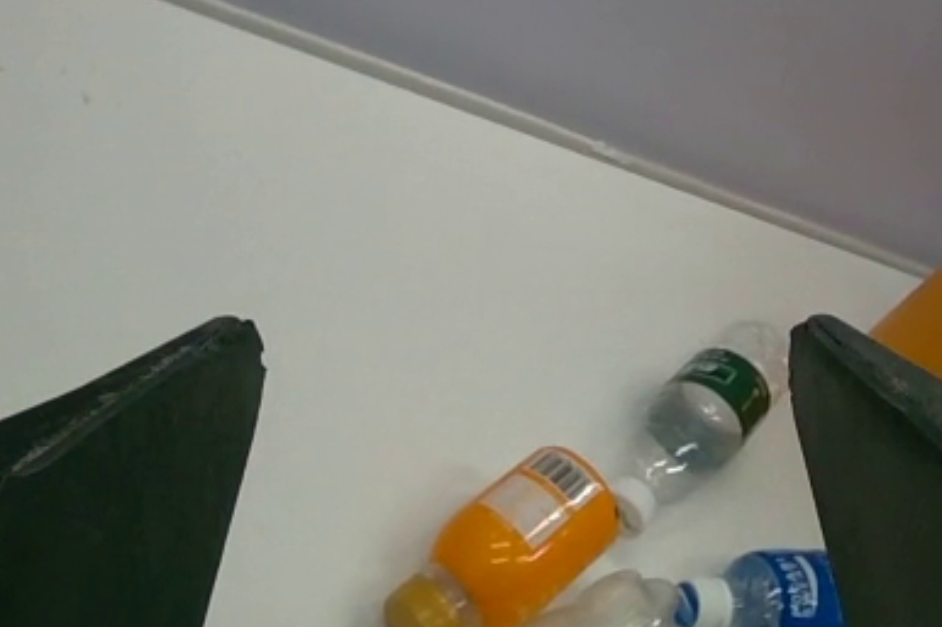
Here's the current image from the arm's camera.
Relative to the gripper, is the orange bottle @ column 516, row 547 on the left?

Yep

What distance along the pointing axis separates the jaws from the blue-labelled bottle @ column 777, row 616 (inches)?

About 3 inches

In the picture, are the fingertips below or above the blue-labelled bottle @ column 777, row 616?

Above

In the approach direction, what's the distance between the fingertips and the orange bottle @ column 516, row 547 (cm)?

About 8 centimetres

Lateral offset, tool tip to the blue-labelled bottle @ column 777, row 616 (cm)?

Right: 12 centimetres

